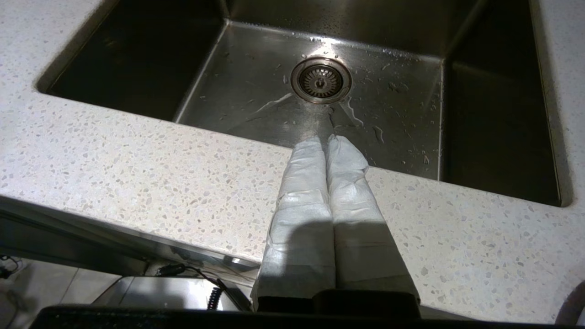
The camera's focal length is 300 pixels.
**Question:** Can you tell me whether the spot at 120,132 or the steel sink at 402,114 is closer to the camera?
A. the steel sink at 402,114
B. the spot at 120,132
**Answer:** B

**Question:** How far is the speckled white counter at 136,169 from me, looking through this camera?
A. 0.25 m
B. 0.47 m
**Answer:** A

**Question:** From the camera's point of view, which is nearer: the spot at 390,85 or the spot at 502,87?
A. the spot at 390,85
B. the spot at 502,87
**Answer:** B

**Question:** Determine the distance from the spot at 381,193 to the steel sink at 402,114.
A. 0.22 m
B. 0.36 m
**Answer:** B

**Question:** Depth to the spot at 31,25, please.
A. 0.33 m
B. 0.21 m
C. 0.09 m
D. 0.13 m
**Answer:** A

